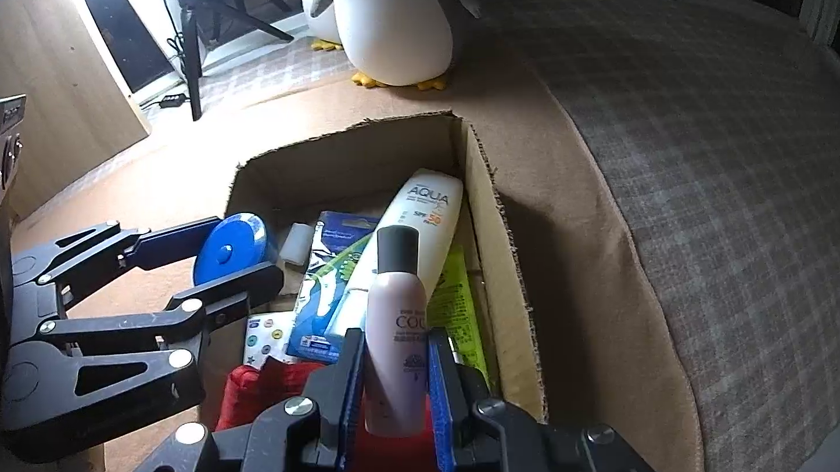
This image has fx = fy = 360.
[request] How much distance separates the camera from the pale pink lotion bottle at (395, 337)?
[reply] 10.8 cm
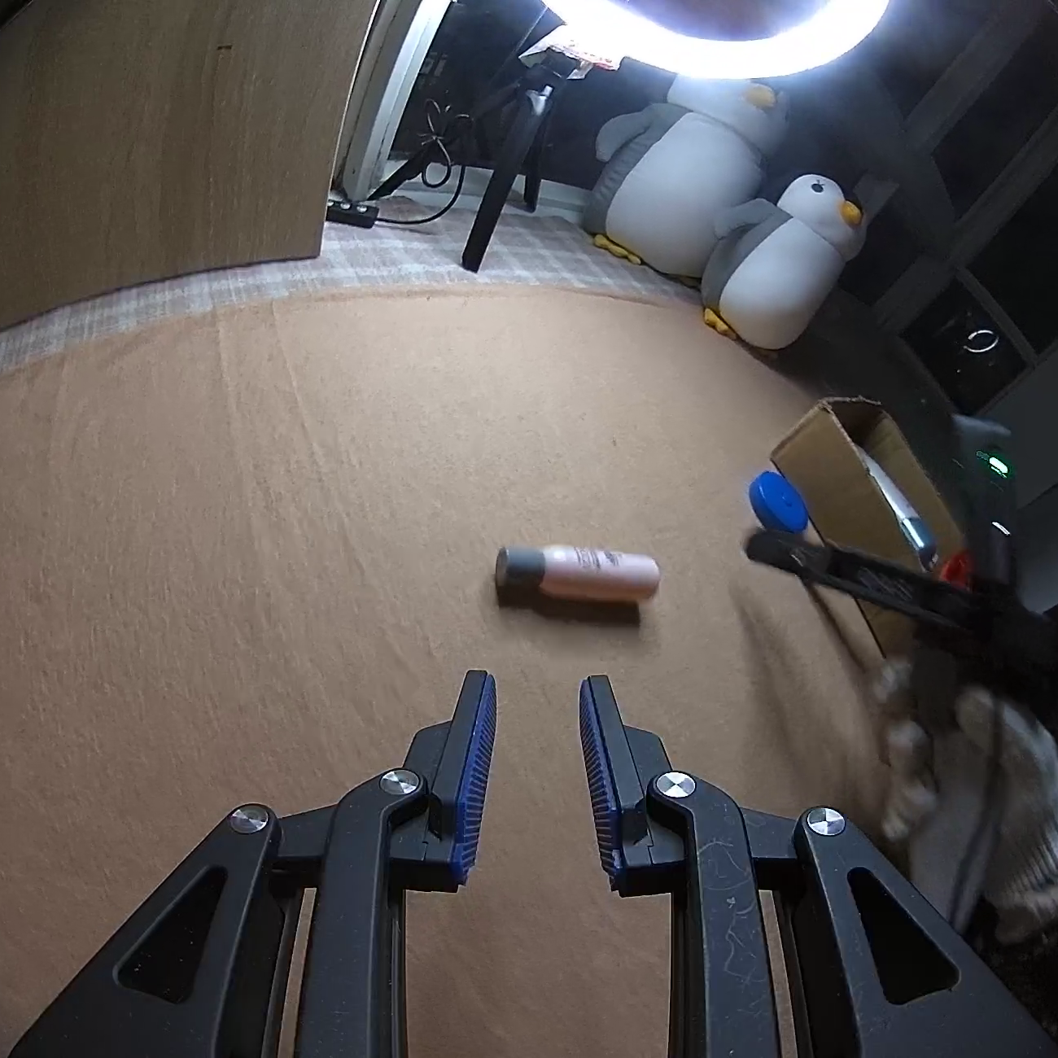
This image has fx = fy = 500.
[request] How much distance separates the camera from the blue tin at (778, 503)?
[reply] 30.7 cm
